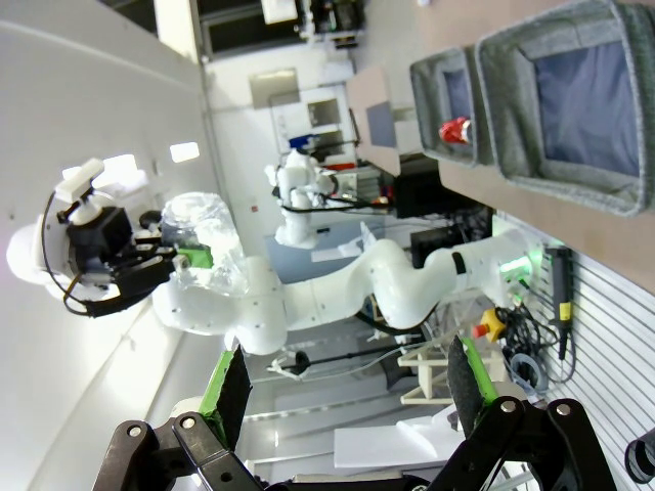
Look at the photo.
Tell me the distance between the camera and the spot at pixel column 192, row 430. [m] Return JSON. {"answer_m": 0.09}
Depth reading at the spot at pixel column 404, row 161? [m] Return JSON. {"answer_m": 2.07}
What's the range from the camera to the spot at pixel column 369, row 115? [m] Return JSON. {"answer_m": 2.18}
